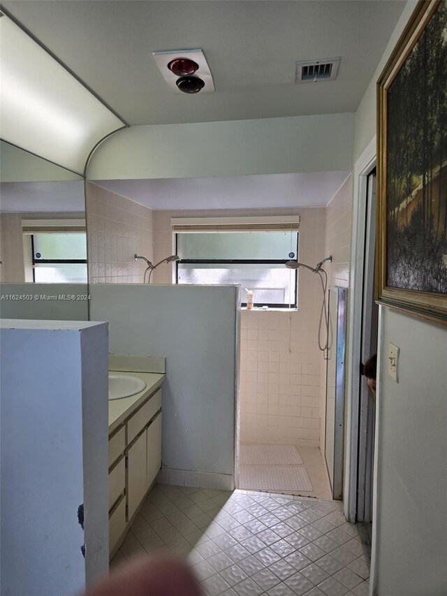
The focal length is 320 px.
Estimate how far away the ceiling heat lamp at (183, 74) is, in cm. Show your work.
Endpoints: (152, 53), (213, 90)
Physical size ≈ 33.5 cm
Size in pixels = √((213 - 152)² + (90 - 53)²) = 71 px
Depth = focal length · physical size / size in pixels = 320 · 33.5 / 71 = 151.0 cm
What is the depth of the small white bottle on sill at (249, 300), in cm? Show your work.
Endpoints: (249, 290), (249, 310)
Physical size ≈ 21.1 cm
Size in pixels = 310 - 290 = 20 px
Depth = focal length · physical size / size in pixels = 320 · 21.1 / 20 = 337.6 cm
